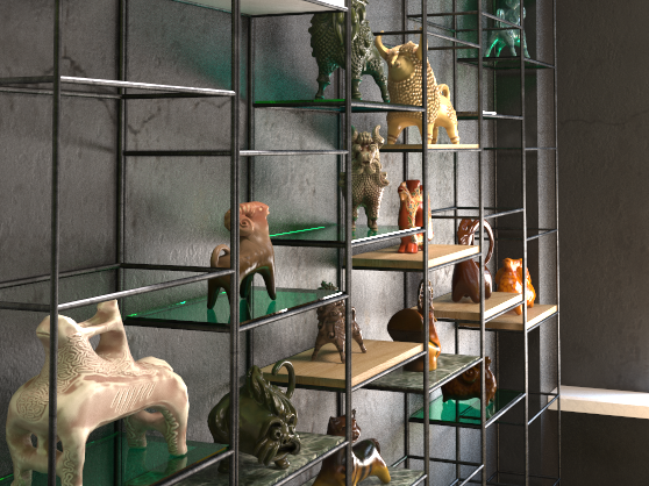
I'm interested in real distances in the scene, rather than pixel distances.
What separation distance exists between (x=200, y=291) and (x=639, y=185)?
8.49 feet

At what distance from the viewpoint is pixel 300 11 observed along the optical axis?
2.42m

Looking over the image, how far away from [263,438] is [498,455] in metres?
2.50

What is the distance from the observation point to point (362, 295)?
125 inches

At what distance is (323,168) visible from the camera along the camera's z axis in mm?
2906

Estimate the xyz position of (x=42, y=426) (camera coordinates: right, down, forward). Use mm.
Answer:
(-443, 284, 1732)

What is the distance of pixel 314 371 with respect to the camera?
2.59m

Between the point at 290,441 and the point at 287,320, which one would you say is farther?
the point at 287,320

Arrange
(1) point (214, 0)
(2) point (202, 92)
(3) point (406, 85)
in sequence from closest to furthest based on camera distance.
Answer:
(2) point (202, 92) → (1) point (214, 0) → (3) point (406, 85)

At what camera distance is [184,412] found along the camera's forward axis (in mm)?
1948

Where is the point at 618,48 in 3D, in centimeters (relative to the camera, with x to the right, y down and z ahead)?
(128, -84, 435)

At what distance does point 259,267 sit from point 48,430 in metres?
0.65

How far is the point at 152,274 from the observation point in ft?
7.31

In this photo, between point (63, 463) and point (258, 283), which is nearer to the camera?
point (63, 463)

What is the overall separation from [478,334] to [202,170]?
2085mm

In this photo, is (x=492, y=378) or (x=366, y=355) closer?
(x=366, y=355)

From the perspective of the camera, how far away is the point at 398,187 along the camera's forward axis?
3.06m

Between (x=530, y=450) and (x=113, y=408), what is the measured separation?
292 centimetres

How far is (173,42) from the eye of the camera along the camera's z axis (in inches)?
88.2

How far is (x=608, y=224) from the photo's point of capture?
4.44 meters

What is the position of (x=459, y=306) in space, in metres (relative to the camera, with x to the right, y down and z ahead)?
(0.46, 0.21, 3.52)

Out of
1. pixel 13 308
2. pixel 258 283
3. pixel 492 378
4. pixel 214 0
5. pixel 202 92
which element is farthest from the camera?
pixel 492 378

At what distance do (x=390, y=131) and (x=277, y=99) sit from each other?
20.9 inches
